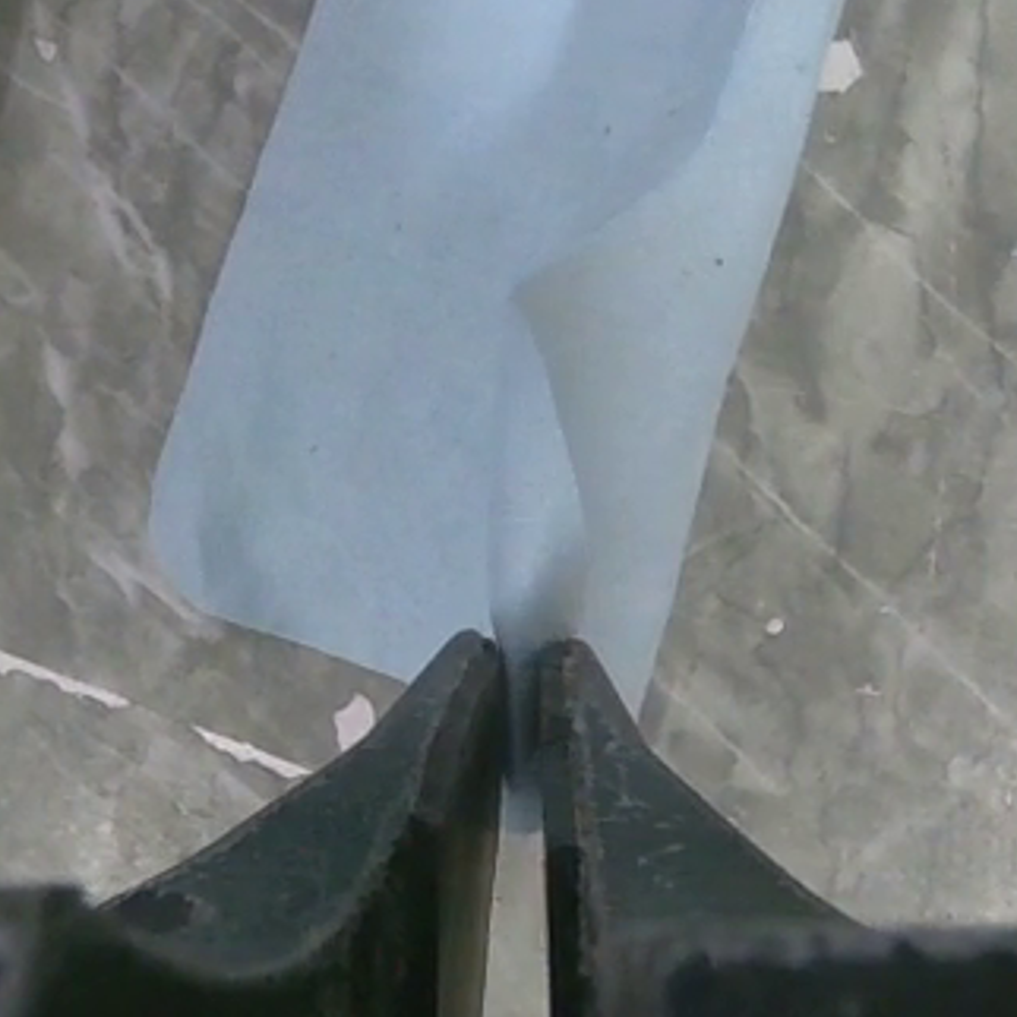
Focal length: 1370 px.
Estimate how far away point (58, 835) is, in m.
0.197
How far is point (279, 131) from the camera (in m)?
0.189
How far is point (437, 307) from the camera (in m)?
0.189
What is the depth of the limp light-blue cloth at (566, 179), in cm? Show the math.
Actual span: about 7.0 cm
Opposite edges: (284, 96), (772, 240)
Span in pixels = sqrt((772 - 284)^2 + (240 - 96)^2) = 509 px
Depth = focal length * actual span / span in pixels = 1370 * 7.0 / 509 = 18.8 cm
